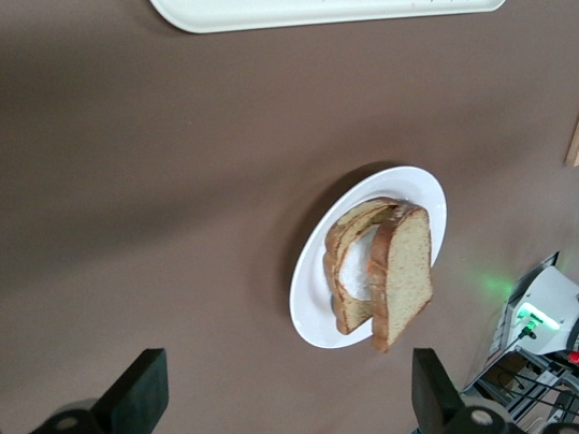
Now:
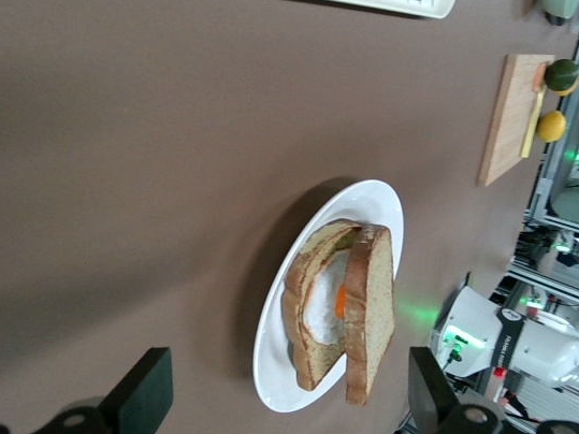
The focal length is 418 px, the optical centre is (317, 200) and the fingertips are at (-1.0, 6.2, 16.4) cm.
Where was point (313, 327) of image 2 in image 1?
[346, 284]
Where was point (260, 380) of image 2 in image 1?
[297, 318]
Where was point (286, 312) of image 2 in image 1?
[326, 270]
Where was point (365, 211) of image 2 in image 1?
[404, 191]
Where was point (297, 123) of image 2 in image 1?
[333, 119]
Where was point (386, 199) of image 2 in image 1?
[423, 182]
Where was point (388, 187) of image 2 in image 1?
[424, 172]
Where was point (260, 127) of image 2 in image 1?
[297, 125]
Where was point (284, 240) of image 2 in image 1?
[320, 213]
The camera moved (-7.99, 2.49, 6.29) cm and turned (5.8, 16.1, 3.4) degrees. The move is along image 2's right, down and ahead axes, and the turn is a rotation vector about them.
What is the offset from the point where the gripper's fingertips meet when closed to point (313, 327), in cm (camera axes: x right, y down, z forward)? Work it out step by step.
Same point in image 1: (346, 284)
Lens distortion: small
Without the rotation = (346, 284) rotated by (-5.8, -16.1, -3.4) degrees = (233, 333)
Shift in x = 233 - 313 = -80 px
Pixels from centre = 233 - 317 = -84 px
Depth = (focal length * move right - pixels from centre * move ahead) / shift = (418 * (-7.99) - (-84) * 6.29) / (-80) = (-3339.82 - (-528.36)) / (-80) = -2811.46 / (-80) = 35.1 cm
Right of the camera = (x - centre x) * depth / focal length = (313 - 317) * 35.1 / 418 = -0.3 cm
Down from the camera = (y - centre y) * depth / focal length = (327 - 200) * 35.1 / 418 = 10.7 cm
From the fingertips = (right, down, depth) - fingertips = (-0.3, 10.7, 35.1) - (-1.0, 6.2, 16.4) = (0.7, 4.5, 18.7) cm
Between the fingers? no
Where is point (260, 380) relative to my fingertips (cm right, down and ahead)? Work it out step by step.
Same point in image 1: (297, 318)
Lens distortion: small
Without the rotation = (297, 318) rotated by (-5.8, -16.1, -3.4) degrees = (181, 378)
Shift in x = 181 - 260 = -79 px
Pixels from centre = 181 - 317 = -136 px
Depth = (focal length * move right - pixels from centre * move ahead) / shift = (418 * (-7.99) - (-136) * 6.29) / (-79) = (-3339.82 - (-855.44)) / (-79) = -2484.38 / (-79) = 31.4 cm
Right of the camera ~ -4.3 cm
Down from the camera ~ 13.7 cm
From the fingertips = (right, down, depth) - fingertips = (-4.3, 13.7, 31.4) - (-1.0, 6.2, 16.4) = (-3.3, 7.5, 15.0) cm
Between the fingers? no
